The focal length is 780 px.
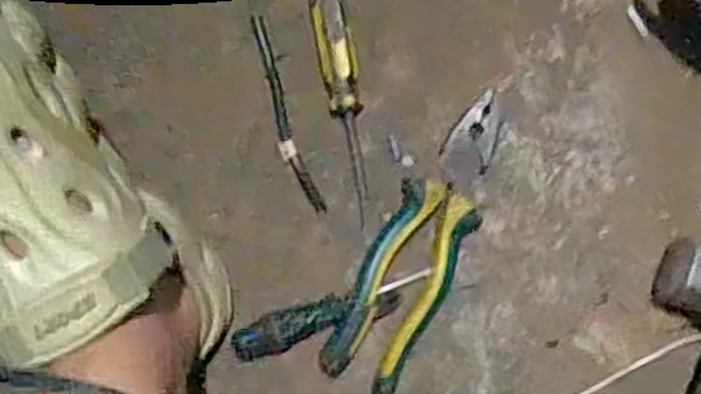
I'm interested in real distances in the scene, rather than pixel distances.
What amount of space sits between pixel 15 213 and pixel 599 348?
0.342m

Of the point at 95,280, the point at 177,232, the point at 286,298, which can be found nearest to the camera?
the point at 95,280

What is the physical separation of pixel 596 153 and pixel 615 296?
0.089 metres

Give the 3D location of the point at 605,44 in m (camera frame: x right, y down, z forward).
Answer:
(0.161, -0.096, 0.491)

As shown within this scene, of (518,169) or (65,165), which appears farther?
(518,169)

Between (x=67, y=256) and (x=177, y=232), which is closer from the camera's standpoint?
(x=67, y=256)

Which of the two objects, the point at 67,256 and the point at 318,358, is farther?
the point at 318,358

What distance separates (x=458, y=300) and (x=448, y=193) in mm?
67

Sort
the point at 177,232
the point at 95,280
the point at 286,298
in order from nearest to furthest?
the point at 95,280 → the point at 177,232 → the point at 286,298

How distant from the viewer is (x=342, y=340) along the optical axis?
0.473 meters

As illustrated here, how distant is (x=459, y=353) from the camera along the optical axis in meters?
0.481

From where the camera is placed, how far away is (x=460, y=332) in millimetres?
481

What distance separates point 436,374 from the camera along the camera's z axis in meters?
0.479

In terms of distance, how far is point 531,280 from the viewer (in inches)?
19.07

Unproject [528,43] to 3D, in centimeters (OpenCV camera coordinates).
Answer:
(11.2, -9.7, 49.2)

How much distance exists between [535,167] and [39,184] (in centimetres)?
29.1

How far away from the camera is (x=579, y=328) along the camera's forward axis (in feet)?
1.581

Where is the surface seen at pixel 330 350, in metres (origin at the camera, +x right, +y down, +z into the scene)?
(-0.012, 0.093, 0.473)

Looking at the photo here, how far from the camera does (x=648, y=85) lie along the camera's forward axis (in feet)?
1.612

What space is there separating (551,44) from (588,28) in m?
0.025

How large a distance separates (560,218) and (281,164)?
0.177 metres

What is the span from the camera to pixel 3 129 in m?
0.329

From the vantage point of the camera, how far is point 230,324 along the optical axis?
46.7cm
